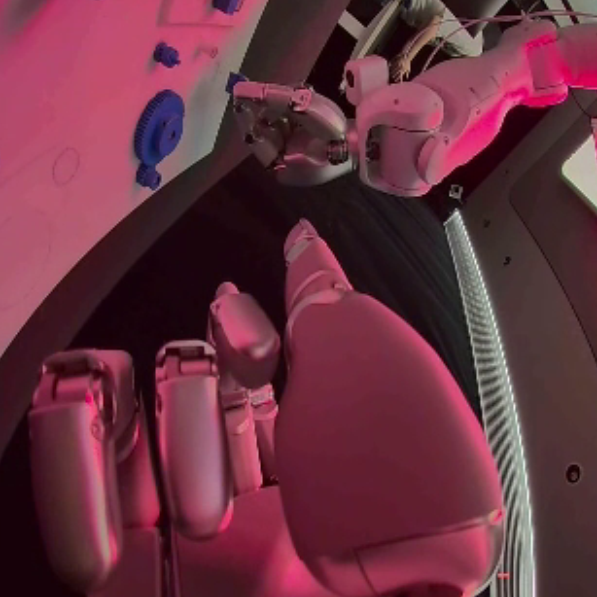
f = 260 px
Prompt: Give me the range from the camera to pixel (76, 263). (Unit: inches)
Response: 7.9 inches

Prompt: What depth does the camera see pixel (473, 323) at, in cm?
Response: 170.4 centimetres

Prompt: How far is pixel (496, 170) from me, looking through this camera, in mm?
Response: 2389 millimetres

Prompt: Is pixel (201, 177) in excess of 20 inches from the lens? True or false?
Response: false

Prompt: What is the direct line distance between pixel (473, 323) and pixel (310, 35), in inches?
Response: 74.5 inches

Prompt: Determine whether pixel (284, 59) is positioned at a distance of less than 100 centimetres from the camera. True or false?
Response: true

